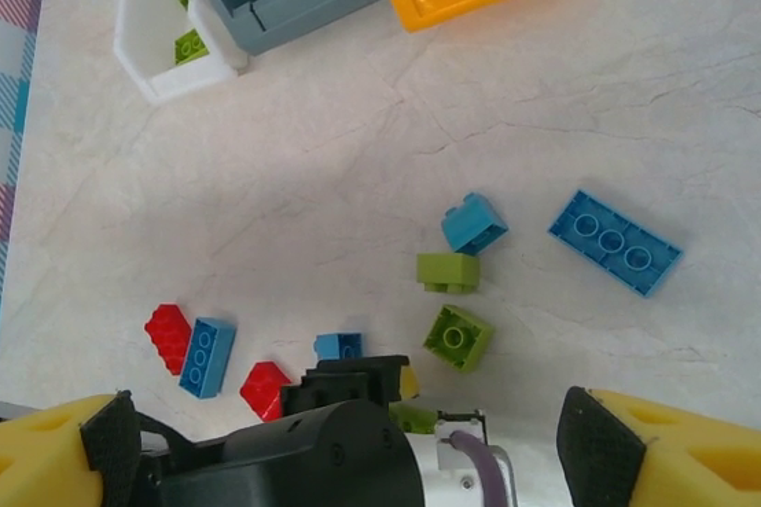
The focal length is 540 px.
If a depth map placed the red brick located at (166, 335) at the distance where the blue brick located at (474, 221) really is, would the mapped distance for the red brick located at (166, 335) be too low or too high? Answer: too low
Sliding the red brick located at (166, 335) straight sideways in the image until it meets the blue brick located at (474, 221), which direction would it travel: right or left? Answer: right
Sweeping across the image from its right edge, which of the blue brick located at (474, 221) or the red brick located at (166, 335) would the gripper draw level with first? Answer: the blue brick
